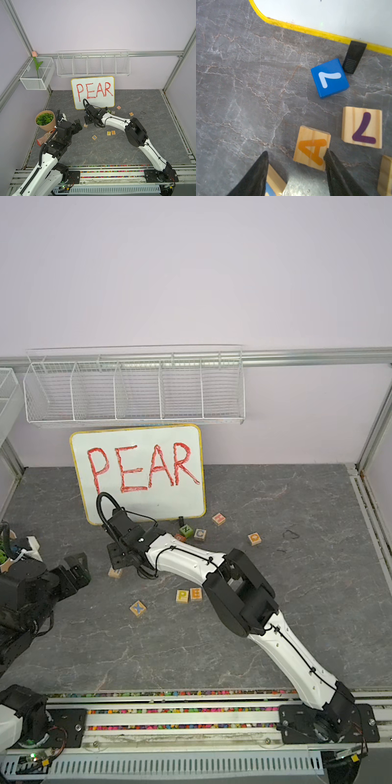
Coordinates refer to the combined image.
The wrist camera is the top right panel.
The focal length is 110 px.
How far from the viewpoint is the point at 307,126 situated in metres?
0.12

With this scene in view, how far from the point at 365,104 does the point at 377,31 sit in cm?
6.2

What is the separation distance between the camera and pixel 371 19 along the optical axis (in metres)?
0.09

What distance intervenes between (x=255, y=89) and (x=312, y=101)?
0.07 m

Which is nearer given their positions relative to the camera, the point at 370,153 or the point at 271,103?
the point at 370,153

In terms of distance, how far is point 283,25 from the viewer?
138 mm

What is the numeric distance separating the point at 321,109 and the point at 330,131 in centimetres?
2.2

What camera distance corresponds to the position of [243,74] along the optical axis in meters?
0.14

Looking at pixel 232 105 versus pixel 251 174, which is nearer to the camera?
pixel 251 174

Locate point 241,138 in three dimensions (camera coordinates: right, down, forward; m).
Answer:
(-0.062, 0.045, 0.133)

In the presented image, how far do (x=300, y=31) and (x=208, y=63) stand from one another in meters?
0.14

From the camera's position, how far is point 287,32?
139 mm

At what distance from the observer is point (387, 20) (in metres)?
0.09

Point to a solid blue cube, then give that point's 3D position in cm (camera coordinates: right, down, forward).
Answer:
(329, 78), at (3.5, -1.8, 10.6)

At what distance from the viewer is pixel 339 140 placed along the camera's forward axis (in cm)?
10.8

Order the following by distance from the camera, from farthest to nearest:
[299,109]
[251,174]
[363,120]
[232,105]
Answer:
[232,105] > [299,109] > [363,120] > [251,174]

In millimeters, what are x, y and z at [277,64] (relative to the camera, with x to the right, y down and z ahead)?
(-20, -38, 135)

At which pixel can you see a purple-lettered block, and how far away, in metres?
[362,127], 0.094 metres

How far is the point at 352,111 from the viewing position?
97 millimetres
